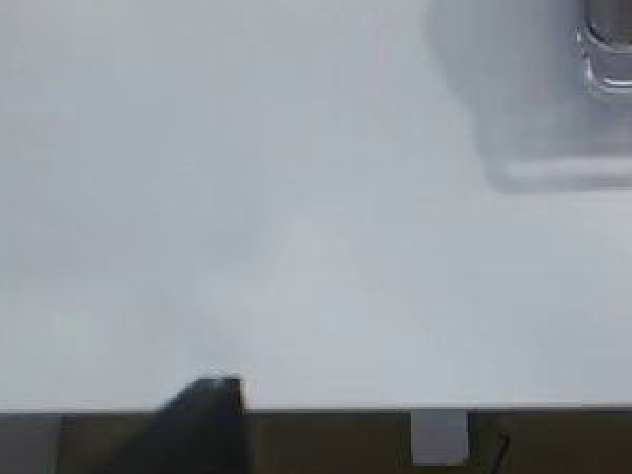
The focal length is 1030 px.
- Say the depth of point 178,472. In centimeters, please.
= 9.9
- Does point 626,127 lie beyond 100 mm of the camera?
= Yes
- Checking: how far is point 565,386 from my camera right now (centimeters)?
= 29.0
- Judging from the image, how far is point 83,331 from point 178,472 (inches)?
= 9.7
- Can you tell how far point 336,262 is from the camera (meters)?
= 0.320
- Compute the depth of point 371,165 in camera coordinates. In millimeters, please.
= 325
